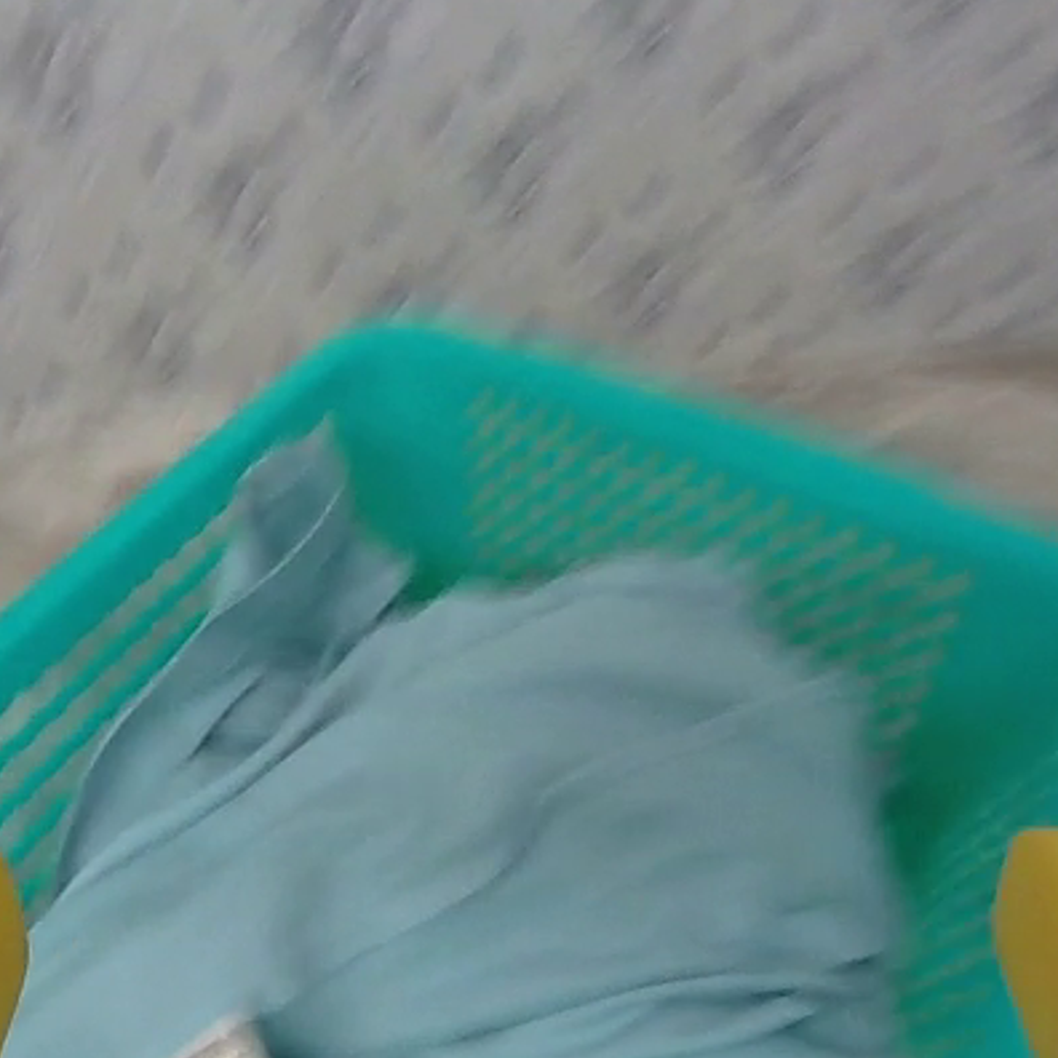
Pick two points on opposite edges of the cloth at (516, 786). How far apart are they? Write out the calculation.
True size ≈ 22.5 cm
Edges: (86, 786), (874, 786)
Size in the image = 874 - 86 = 788 px
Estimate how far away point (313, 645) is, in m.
0.344
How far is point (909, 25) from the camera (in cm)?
40.6
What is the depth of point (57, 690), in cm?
29.7
